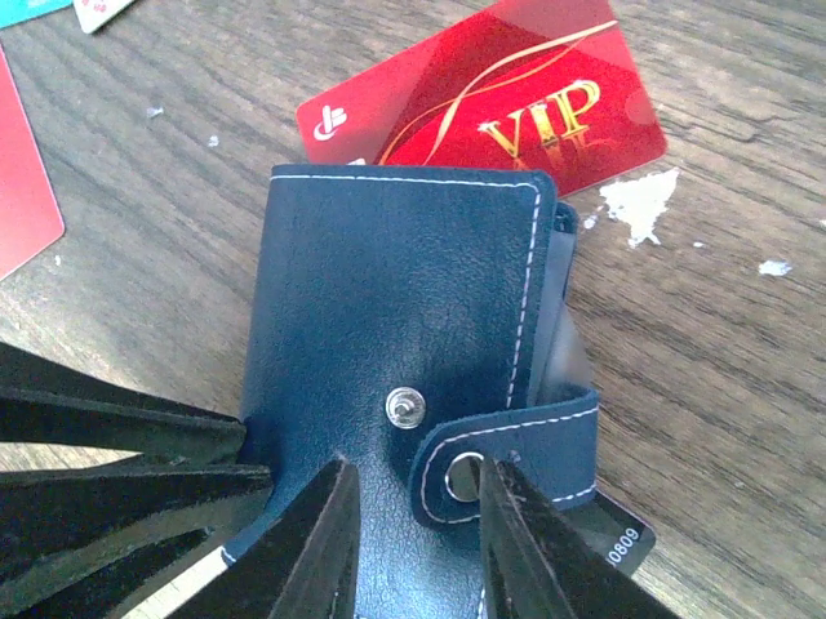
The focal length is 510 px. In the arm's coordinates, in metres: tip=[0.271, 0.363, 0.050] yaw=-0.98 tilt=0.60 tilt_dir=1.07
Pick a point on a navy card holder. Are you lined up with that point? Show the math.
Navy card holder: at (414, 342)
Spot straight below the gripper: (419, 490)
Error right in the image: about -0.004 m
Error up in the image: about 0.028 m
Image right, in the arm's axes = (cos(yaw), sin(yaw)) = (cos(-0.98), sin(-0.98)) = (0.557, -0.830)
Image up, in the arm's axes = (-sin(yaw), cos(yaw)) = (0.830, 0.557)
Move = error right * image right + error up * image up = -0.004 * (0.557, -0.830) + 0.028 * (0.830, 0.557) = (0.021, 0.019) m
Target = tip + move = (0.271, 0.363) + (0.021, 0.019) = (0.292, 0.382) m
Length of the move = sqrt(0.021^2 + 0.019^2) = 0.028 m
Lined up (within 0.02 m)? 0.028 >= 0.02, so no
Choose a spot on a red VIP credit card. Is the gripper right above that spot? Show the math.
Red VIP credit card: at (529, 84)
Spot straight below the gripper: (419, 490)
Error right in the image: about 0.019 m
Error up in the image: about 0.093 m
Image right, in the arm's axes = (cos(yaw), sin(yaw)) = (cos(-0.98), sin(-0.98)) = (0.557, -0.830)
Image up, in the arm's axes = (-sin(yaw), cos(yaw)) = (0.830, 0.557)
Move = error right * image right + error up * image up = 0.019 * (0.557, -0.830) + 0.093 * (0.830, 0.557) = (0.088, 0.036) m
Target = tip + move = (0.271, 0.363) + (0.088, 0.036) = (0.359, 0.399) m
Length of the move = sqrt(0.088^2 + 0.036^2) = 0.095 m
Lined up (within 0.02 m)? 0.095 >= 0.02, so no
